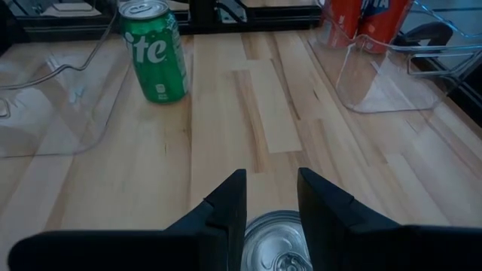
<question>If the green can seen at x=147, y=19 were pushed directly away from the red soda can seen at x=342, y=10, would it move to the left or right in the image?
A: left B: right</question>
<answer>A</answer>
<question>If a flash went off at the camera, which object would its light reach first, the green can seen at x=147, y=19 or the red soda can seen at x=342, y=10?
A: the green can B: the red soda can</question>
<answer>A</answer>
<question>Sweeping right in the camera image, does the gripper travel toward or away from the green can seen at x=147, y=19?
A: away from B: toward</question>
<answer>A</answer>
